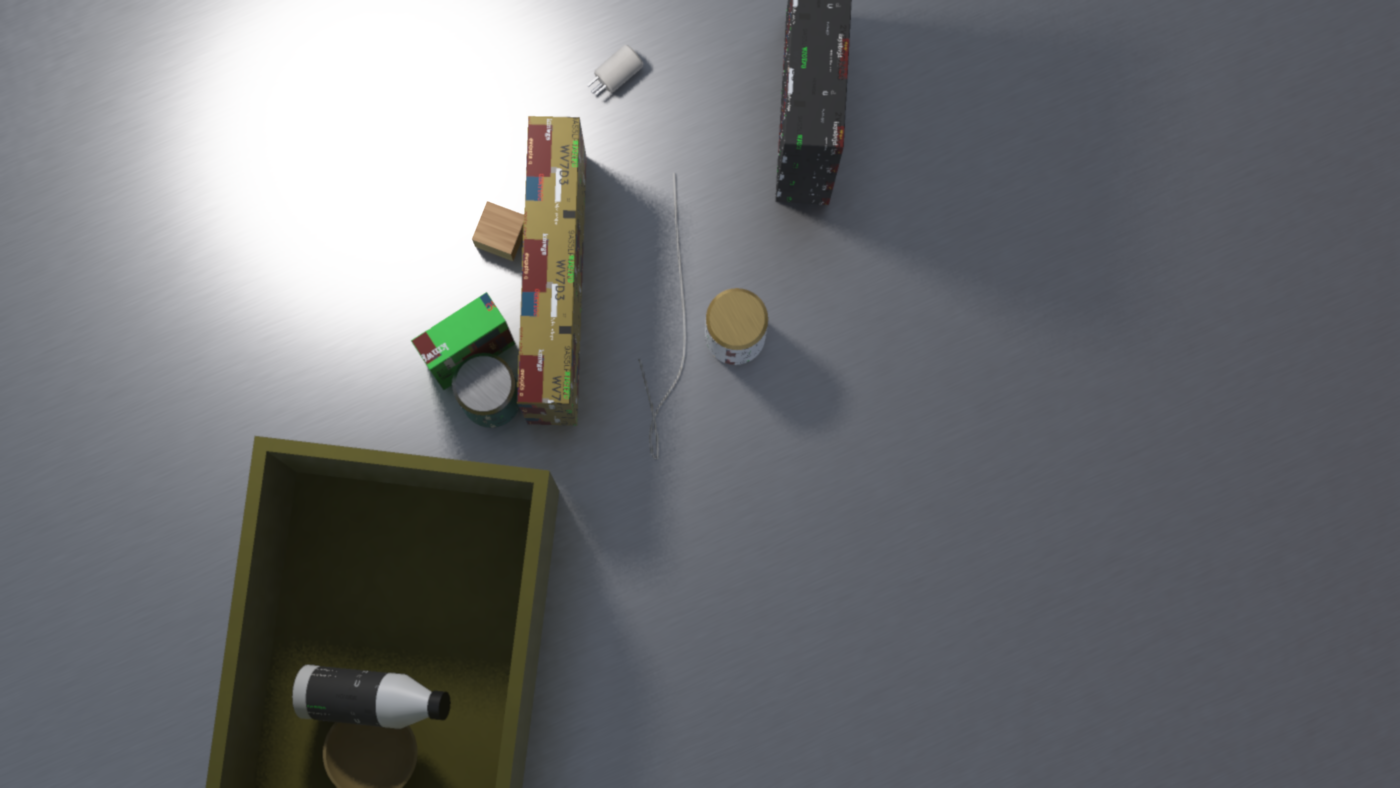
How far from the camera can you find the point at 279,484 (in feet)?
9.530

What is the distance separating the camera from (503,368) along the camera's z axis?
9.535ft

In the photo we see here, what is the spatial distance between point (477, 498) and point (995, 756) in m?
0.624

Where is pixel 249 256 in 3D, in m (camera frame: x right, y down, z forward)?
(-0.495, -0.151, 3.044)

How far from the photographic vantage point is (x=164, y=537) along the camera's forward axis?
9.858 feet

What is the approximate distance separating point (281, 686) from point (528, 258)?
1.793ft

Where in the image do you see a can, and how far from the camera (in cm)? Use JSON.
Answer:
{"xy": [736, 326], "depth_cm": 291.3}

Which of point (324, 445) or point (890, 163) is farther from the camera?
point (890, 163)

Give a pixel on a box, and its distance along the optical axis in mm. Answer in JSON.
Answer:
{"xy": [552, 271], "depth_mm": 2848}

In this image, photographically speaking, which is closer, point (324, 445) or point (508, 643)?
point (324, 445)

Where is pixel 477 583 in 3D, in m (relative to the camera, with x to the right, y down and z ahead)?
(-0.241, 0.205, 2.997)

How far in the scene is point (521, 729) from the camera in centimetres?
283.6

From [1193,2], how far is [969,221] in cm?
35.4

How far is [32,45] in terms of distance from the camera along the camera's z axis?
3073mm

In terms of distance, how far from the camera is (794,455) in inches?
118.84

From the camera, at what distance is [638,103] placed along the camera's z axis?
10.064 feet

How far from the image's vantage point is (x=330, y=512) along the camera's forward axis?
3.006 meters

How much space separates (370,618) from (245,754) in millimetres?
205

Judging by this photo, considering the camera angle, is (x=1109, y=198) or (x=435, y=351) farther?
(x=1109, y=198)
